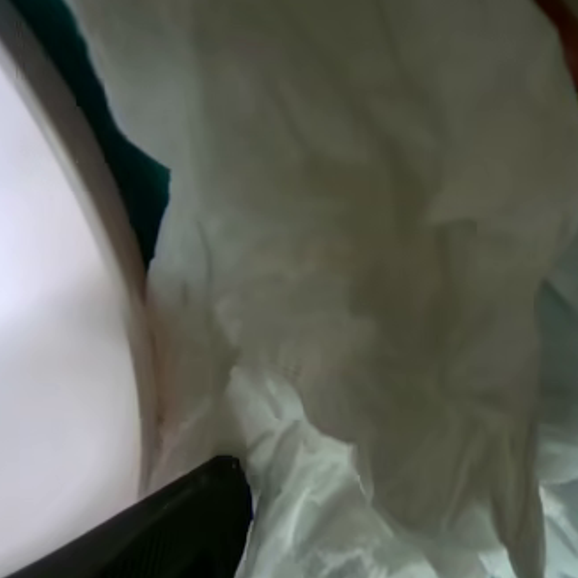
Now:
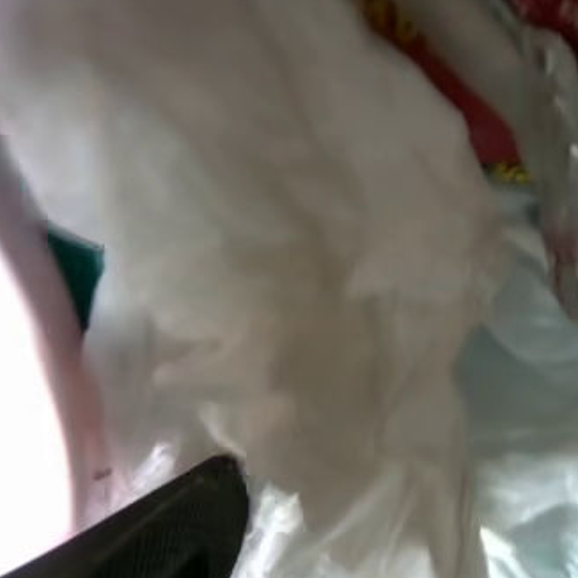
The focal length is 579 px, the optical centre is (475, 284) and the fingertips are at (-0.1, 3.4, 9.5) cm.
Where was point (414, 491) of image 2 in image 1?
[477, 440]
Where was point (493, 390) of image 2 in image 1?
[558, 341]
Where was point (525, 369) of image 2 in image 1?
out of view
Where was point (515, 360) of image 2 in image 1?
[577, 315]
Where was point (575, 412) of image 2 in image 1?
out of view
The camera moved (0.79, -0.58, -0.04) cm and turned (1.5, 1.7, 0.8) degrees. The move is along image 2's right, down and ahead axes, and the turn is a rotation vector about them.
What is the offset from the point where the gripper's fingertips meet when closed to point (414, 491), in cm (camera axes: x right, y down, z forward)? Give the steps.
Match in image 1: (477, 440)
Lens distortion: small
Without the rotation = (477, 440) rotated by (-1.5, -1.7, -0.8) degrees = (462, 457)
Shift in x = 462 - 414 = 48 px
Pixels from centre = 462 - 475 = -13 px
Depth = (focal length · move right - pixels from centre · move ahead) / shift = (579 · 0.79 - (-13) · (-0.04)) / 48 = (457.41 - 0.52) / 48 = 456.89 / 48 = 9.5 cm
Right of the camera = (x - centre x) · depth / focal length = (414 - 475) · 9.5 / 579 = -1.0 cm
Down from the camera = (y - centre y) · depth / focal length = (491 - 284) · 9.5 / 579 = 3.4 cm
Offset = (right, down, depth) - fingertips = (-1.0, 3.4, 9.5) - (-0.1, 3.4, 9.5) = (-0.9, 0.0, 0.0) cm
Between the fingers? yes
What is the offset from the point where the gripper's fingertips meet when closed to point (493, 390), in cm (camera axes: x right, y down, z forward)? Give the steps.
Match in image 1: (558, 341)
Lens distortion: small
Without the rotation = (558, 341) rotated by (-1.5, -1.7, -0.8) degrees = (542, 355)
Shift in x = 542 - 493 = 49 px
Pixels from centre = 542 - 475 = 67 px
Depth = (focal length · move right - pixels from centre · move ahead) / shift = (579 · 0.79 - 67 · (-0.04)) / 49 = (457.41 - (-2.68)) / 49 = 460.09 / 49 = 9.4 cm
Right of the camera = (x - centre x) · depth / focal length = (493 - 475) · 9.4 / 579 = 0.3 cm
Down from the camera = (y - centre y) · depth / focal length = (390 - 284) · 9.4 / 579 = 1.7 cm
Offset = (right, down, depth) - fingertips = (0.3, 1.7, 9.4) - (-0.1, 3.4, 9.5) = (0.4, -1.7, -0.1) cm
Between the fingers? maybe
